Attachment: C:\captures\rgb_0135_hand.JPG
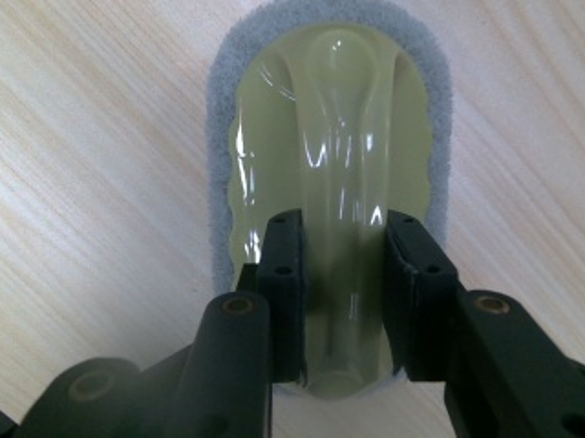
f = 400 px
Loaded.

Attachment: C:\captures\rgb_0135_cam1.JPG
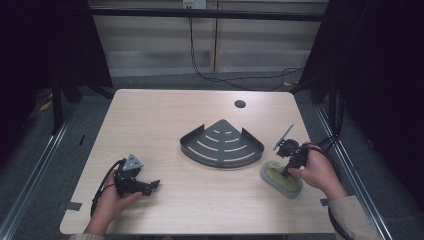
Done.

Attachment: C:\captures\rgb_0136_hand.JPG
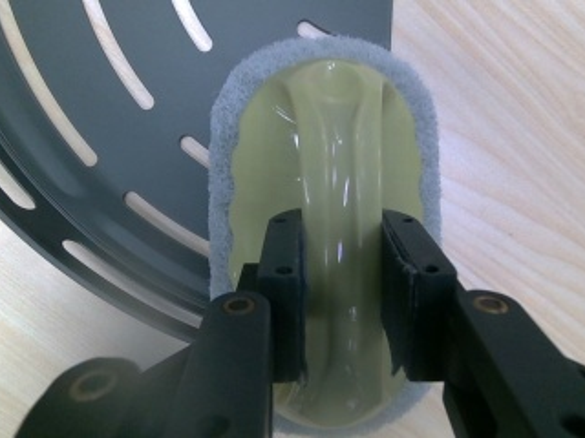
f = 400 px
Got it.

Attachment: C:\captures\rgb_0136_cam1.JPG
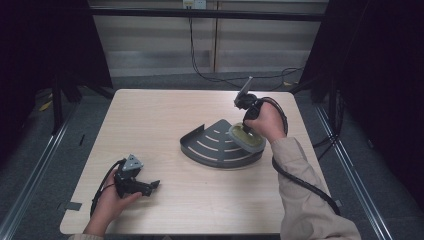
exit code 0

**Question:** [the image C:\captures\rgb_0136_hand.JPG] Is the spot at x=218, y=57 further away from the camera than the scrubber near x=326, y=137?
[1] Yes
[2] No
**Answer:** 1

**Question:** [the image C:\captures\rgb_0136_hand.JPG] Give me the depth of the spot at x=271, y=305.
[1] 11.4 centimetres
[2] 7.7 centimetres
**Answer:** 2

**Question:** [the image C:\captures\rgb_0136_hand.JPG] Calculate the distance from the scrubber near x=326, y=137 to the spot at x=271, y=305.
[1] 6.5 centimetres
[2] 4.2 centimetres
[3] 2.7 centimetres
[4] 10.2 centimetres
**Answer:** 2

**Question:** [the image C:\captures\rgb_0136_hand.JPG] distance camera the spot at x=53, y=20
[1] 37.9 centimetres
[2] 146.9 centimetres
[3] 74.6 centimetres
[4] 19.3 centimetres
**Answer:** 4

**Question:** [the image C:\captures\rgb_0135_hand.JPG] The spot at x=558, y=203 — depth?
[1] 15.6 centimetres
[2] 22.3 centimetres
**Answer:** 1

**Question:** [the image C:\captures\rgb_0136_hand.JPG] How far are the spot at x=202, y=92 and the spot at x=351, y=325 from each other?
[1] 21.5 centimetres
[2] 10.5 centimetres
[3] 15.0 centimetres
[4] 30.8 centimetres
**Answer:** 3

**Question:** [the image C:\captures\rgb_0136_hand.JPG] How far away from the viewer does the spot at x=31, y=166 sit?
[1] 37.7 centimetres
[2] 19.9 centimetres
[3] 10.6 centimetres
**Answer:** 2

